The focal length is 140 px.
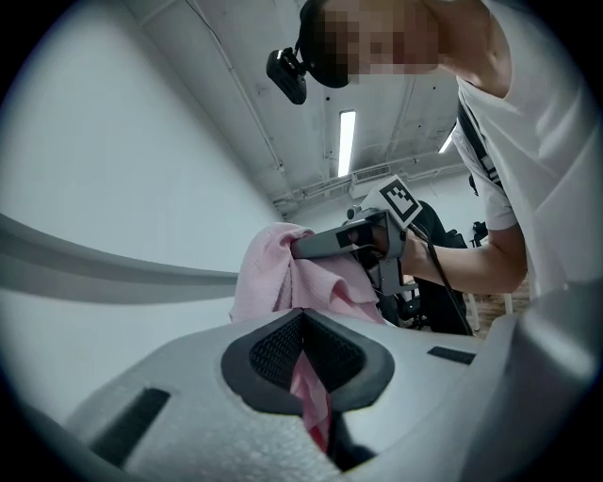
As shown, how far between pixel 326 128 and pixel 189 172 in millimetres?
2143

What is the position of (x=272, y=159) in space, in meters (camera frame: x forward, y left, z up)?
(2.066, 0.449, 1.259)

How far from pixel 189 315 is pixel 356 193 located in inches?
142.49

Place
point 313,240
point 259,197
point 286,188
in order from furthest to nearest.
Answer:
point 286,188, point 259,197, point 313,240

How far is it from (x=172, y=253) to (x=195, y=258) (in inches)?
5.54

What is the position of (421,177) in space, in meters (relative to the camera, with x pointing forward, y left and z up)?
(2.952, -3.178, 1.636)

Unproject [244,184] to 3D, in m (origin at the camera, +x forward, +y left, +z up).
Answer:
(1.735, 0.742, 0.711)

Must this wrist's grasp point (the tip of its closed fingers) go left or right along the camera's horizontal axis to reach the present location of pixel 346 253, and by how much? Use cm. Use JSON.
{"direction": "right", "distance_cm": 4.9}

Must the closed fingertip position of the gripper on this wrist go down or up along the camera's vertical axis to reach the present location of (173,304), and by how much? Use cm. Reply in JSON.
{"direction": "down", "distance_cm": 28.8}

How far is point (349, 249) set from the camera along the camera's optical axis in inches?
6.43

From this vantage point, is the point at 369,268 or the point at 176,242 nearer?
the point at 369,268

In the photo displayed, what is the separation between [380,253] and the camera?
0.176 m

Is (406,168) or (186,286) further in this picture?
(406,168)

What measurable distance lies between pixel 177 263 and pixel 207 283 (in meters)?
0.387

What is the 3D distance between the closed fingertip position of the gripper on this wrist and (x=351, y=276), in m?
0.079

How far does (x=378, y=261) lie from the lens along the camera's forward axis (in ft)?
0.574

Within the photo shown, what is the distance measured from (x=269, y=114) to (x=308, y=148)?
0.884 metres

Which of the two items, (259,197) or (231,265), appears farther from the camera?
(259,197)

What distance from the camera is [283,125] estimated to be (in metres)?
1.734

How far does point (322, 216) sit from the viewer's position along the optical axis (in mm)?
3588

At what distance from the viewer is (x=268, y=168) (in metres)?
2.143

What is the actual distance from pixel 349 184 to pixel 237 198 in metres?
2.747

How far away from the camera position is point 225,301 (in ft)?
3.158

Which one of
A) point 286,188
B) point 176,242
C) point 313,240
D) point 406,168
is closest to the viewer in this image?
point 313,240

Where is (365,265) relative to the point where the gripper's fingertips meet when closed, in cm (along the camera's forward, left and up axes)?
(7.6, -8.0, 1.6)

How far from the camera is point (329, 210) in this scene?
360.0cm

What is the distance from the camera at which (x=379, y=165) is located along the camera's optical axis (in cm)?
255.6
